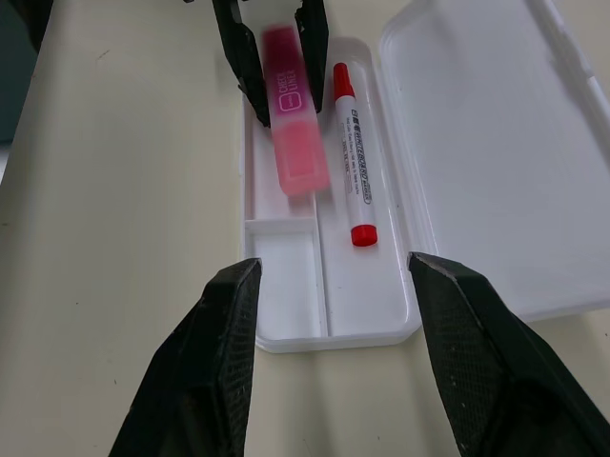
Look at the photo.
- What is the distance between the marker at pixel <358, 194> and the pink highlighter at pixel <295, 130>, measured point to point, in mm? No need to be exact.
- 51 mm
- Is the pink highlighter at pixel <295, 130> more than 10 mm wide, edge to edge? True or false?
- true
